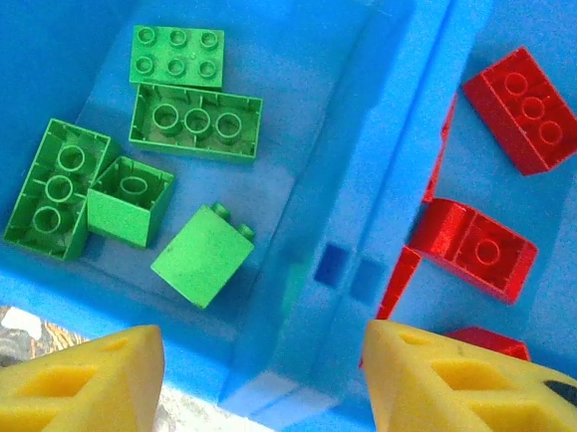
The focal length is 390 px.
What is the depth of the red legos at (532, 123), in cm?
21.2
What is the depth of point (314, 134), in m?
0.221
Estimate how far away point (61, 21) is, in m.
0.169
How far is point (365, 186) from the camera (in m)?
0.108
